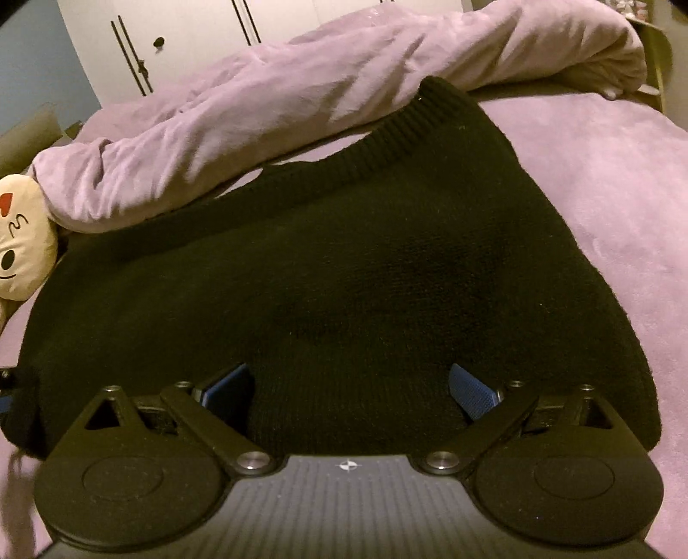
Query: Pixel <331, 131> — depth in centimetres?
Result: Close to 36.7 centimeters.
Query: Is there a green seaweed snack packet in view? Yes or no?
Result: no
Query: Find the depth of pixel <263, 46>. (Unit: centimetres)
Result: About 77.2 centimeters.
